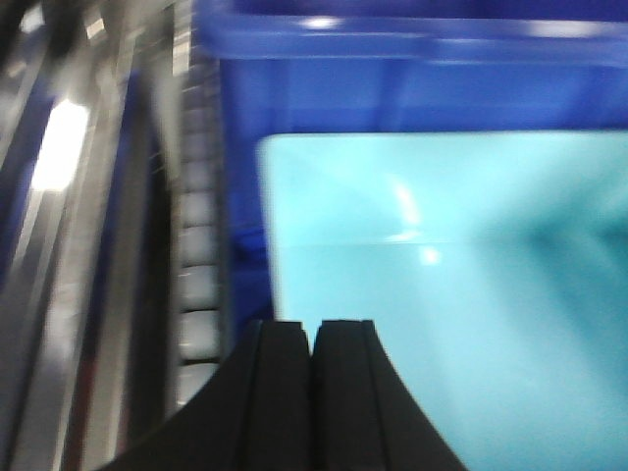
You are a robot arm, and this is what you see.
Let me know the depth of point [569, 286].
368 millimetres.
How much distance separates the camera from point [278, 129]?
297 millimetres.
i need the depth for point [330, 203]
327 millimetres.
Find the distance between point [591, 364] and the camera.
324 millimetres.
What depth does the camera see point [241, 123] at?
295 millimetres.
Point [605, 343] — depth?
337 millimetres.
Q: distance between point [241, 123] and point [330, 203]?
80 millimetres.
